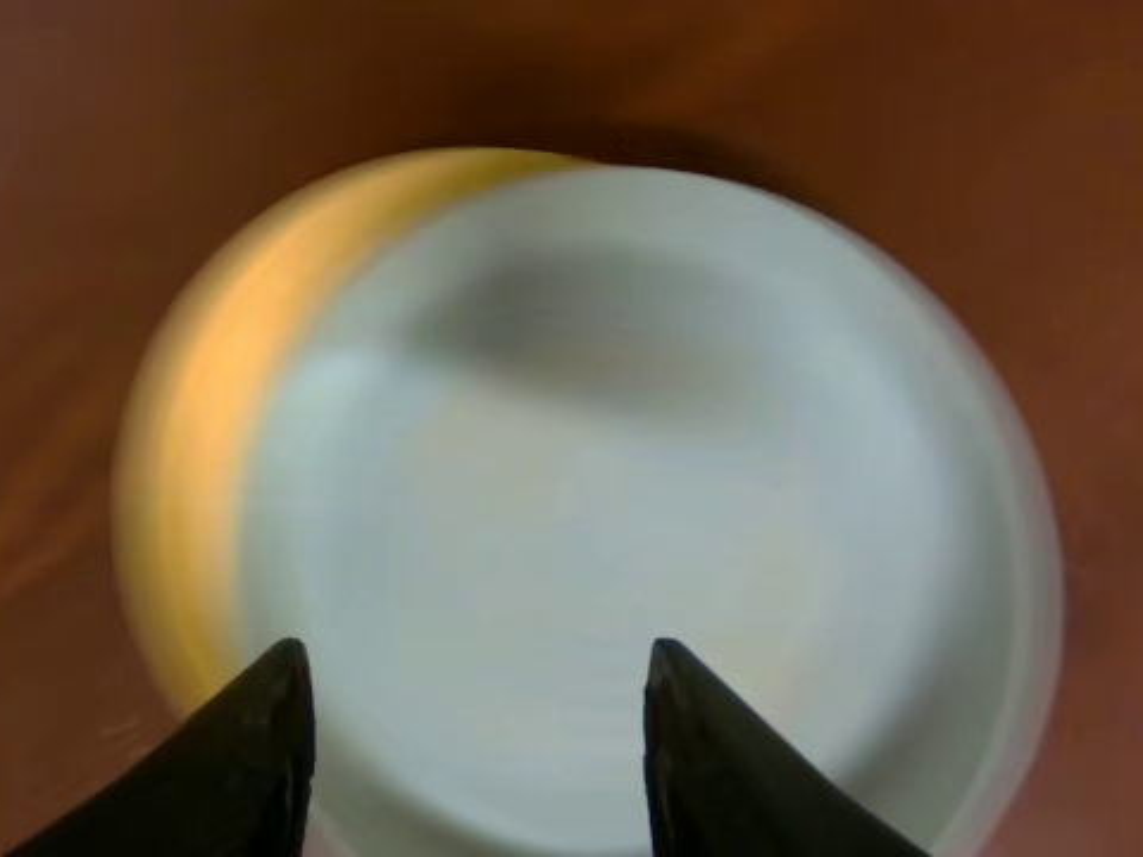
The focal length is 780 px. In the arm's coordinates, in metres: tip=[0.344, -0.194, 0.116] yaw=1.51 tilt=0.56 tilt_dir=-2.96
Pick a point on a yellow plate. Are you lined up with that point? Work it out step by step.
Yellow plate: at (251, 301)
Where the gripper would land: (536, 598)
Error right in the picture: about -0.083 m
Error up in the picture: about 0.086 m
Picture right, in the arm's axes = (cos(yaw), sin(yaw)) = (cos(1.51), sin(1.51)) = (0.061, 0.998)
Picture up, in the arm's axes = (-sin(yaw), cos(yaw)) = (-0.998, 0.061)
Move = error right * picture right + error up * picture up = -0.083 * (0.061, 0.998) + 0.086 * (-0.998, 0.061) = (-0.091, -0.078) m
Target = tip + move = (0.344, -0.194) + (-0.091, -0.078) = (0.253, -0.272) m
Length of the move = sqrt((-0.091)^2 + (-0.078)^2) = 0.120 m
Lined up (within 0.02 m)? 0.120 >= 0.02, so no
